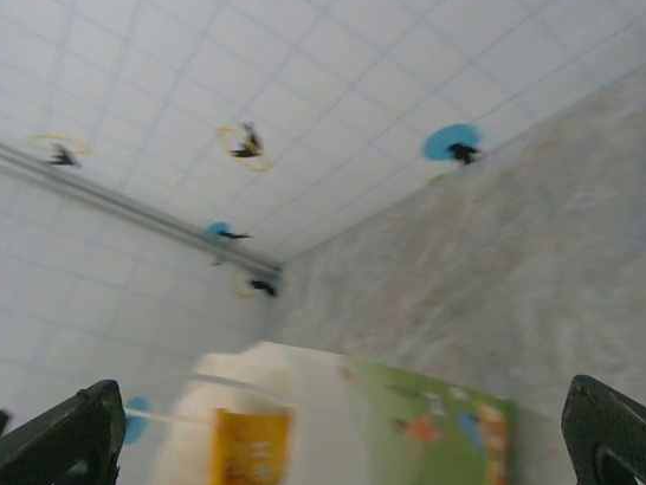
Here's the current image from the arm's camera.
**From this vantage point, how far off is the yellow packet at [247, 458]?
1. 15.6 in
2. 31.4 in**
1. 15.6 in

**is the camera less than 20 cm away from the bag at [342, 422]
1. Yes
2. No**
2. No

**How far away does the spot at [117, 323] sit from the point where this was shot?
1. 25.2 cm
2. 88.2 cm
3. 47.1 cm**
2. 88.2 cm

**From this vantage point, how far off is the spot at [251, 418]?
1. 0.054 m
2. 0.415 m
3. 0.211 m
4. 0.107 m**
2. 0.415 m

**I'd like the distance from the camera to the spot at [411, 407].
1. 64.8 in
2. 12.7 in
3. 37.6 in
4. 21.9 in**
2. 12.7 in

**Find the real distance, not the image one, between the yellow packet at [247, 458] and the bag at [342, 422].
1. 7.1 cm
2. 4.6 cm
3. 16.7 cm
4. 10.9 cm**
3. 16.7 cm

